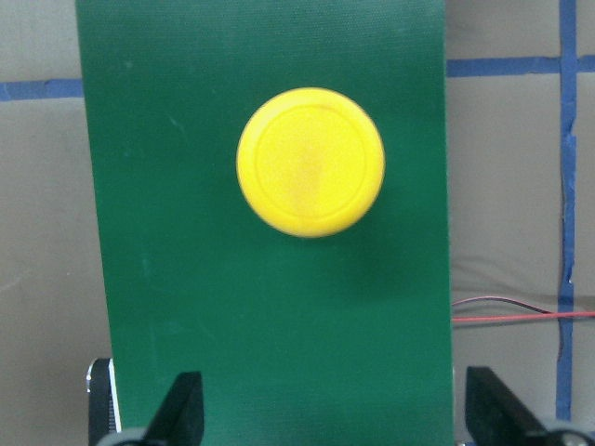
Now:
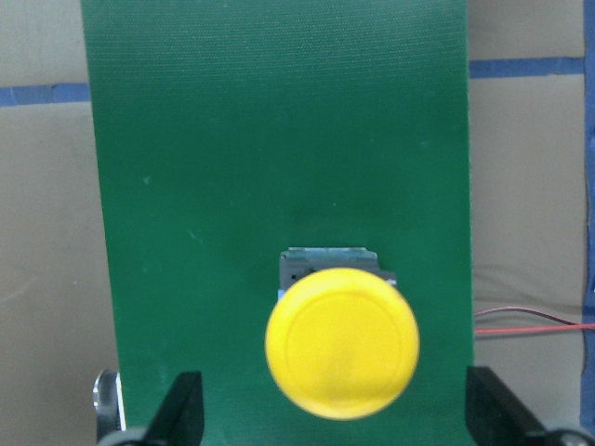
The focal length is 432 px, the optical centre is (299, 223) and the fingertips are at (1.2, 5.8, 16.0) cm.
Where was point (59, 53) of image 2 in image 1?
[53, 49]
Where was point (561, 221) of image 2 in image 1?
[537, 214]
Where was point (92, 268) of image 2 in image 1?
[85, 260]
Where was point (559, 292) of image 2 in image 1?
[535, 282]
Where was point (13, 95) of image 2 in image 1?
[6, 90]
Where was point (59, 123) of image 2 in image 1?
[52, 117]
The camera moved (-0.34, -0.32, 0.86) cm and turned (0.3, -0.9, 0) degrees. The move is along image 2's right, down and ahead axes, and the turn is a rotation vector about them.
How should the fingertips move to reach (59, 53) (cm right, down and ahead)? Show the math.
Match in image 1: (53, 49)
Lens distortion: small
With the camera's turn undone = (53, 49) rotated by (-0.3, 0.9, 0) degrees = (62, 53)
Shift in x = 62 - 59 = 3 px, too small to triangulate
Depth ≈ 23.7 cm
Right of the camera = (x - centre x) × depth / focal length = (59 - 299) × 23.7 / 432 = -13.2 cm
Down from the camera = (y - centre y) × depth / focal length = (53 - 223) × 23.7 / 432 = -9.3 cm
From the fingertips = (right, down, depth) - fingertips = (-13.2, -9.3, 23.7) - (1.2, 5.8, 16.0) = (-14.4, -15.1, 7.7) cm
If I closed now, would that point be between the fingertips? no
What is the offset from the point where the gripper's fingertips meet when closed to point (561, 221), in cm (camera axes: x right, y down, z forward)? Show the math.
Match in image 1: (537, 214)
Lens distortion: small
With the camera's turn undone = (537, 214) rotated by (-0.3, 0.9, 0) degrees = (546, 216)
Shift in x = 546 - 561 = -15 px
Pixels from centre = 546 - 299 = 247 px
Depth = (focal length × move right - pixels from centre × move ahead) / shift = (432 × (-0.34) - 247 × 0.86) / (-15) = (-146.88 - 212.42) / (-15) = -359.3 / (-15) = 24.0 cm
Right of the camera = (x - centre x) × depth / focal length = (561 - 299) × 24.0 / 432 = 14.6 cm
Down from the camera = (y - centre y) × depth / focal length = (221 - 223) × 24.0 / 432 = -0.1 cm
From the fingertips = (right, down, depth) - fingertips = (14.6, -0.1, 24.0) - (1.2, 5.8, 16.0) = (13.4, -5.9, 8.0) cm
If I closed now, would that point be between the fingertips? no
